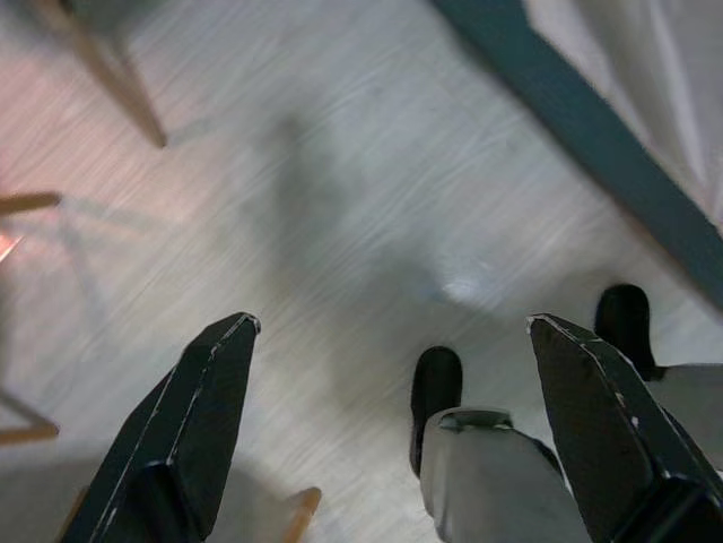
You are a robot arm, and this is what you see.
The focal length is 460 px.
Estimate depth: the spot at (514, 139). Give it in centimetres. Round it. Digits only.
65
Looking at this photo, what's the depth of the spot at (289, 95) in centimetres? Round it. Digits only.
66
Which object lies further away from the lens, the floor seen at (339, 171) or the spot at (613, 358)?
floor seen at (339, 171)
In this picture, how far from the camera is the spot at (380, 87) in centimetres? Round it. Digits only.
65
If I'm looking through this camera, how far away is the spot at (337, 397) in centimetres? Round it. Digits only.
68
What distance separates the spot at (381, 138) from the camera in centimetres? Round it. Digits only.
65
How far is it from the floor seen at (339, 171) over to the spot at (514, 139) in centimetres? Round it. Digits only.
25
What distance is the spot at (138, 95) from the camera at in centimetres? Round it. Digits only.
68
